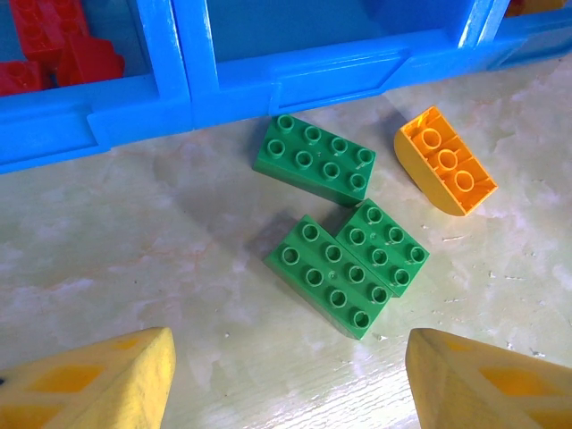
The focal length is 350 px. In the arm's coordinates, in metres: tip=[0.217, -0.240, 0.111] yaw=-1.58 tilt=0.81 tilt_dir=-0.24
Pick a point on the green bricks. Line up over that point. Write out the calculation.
Green bricks: at (315, 159)
Spot straight below the gripper: (247, 317)
Error right in the image ≈ 0.031 m
Error up in the image ≈ 0.084 m
Image right, in the arm's axes = (cos(yaw), sin(yaw)) = (cos(-1.58), sin(-1.58)) = (-0.009, -1.000)
Image up, in the arm's axes = (-sin(yaw), cos(yaw)) = (1.000, -0.009)
Move = error right · image right + error up · image up = 0.031 · (-0.009, -1.000) + 0.084 · (1.000, -0.009) = (0.084, -0.032) m
New position = tip + move = (0.217, -0.240) + (0.084, -0.032) = (0.301, -0.272) m
Distance to move = √(0.084² + (-0.032)²) = 0.090 m
Lined up to begin with (within 0.02 m)? 0.090 ≥ 0.02, so no
